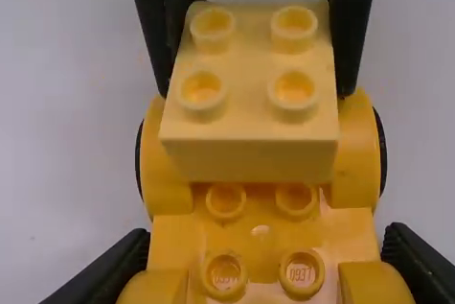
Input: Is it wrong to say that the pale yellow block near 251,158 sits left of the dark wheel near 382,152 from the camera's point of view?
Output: no
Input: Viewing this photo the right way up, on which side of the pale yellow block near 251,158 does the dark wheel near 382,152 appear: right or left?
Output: right
